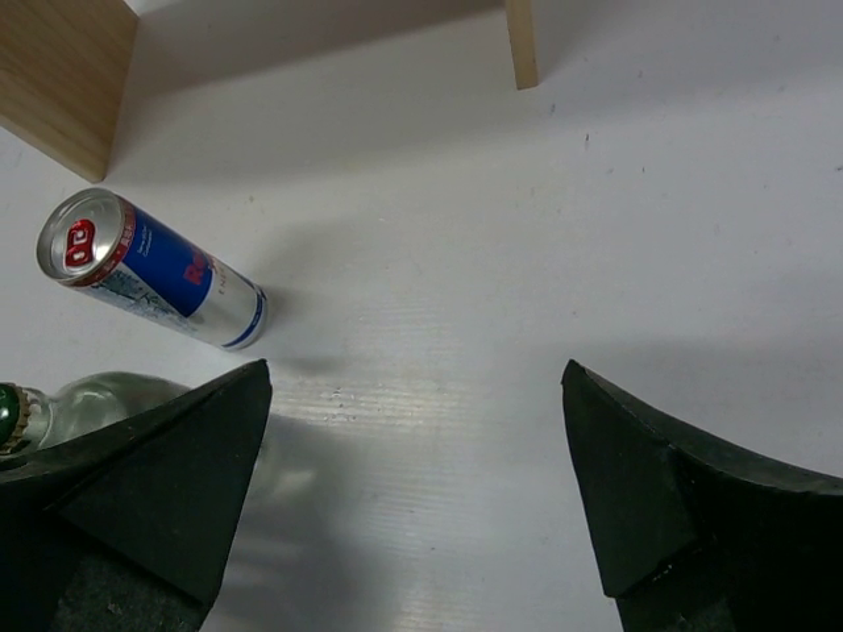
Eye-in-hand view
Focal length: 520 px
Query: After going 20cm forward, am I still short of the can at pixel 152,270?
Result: Nope
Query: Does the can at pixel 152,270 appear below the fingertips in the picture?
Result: Nope.
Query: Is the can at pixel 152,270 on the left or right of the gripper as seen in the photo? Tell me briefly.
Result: To line up with the can at pixel 152,270, the gripper must shift left.
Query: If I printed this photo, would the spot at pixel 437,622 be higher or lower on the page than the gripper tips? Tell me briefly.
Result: In the photo, the spot at pixel 437,622 appears lower than the gripper tips.
